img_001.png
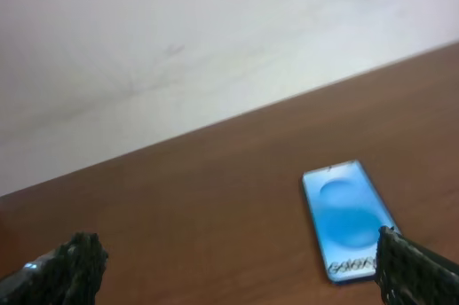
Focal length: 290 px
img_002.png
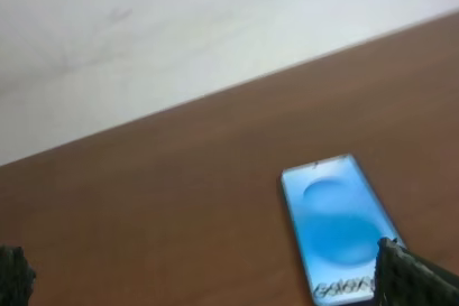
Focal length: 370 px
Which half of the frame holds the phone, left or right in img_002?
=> Right
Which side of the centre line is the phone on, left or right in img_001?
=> Right
